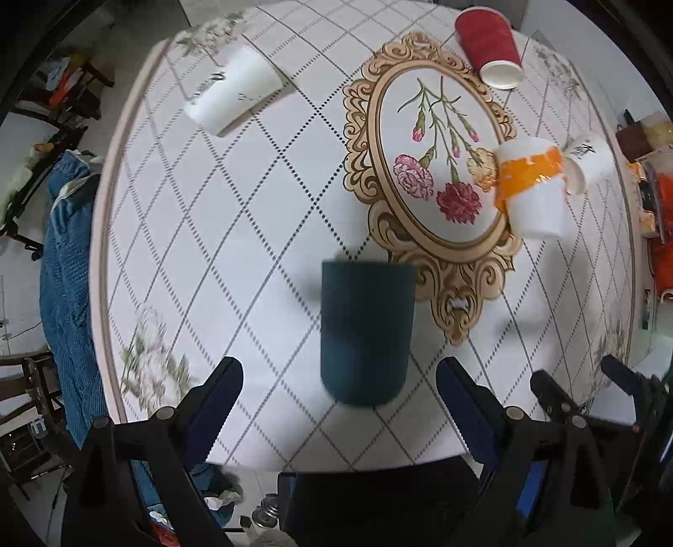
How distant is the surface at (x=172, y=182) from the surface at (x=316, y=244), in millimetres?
188 millimetres
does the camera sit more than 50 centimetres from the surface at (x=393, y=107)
no
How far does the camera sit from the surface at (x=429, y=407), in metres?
0.237 metres
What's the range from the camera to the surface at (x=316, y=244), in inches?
9.2 inches
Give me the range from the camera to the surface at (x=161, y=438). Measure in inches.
2.1 inches
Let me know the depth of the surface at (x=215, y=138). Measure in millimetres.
231 millimetres
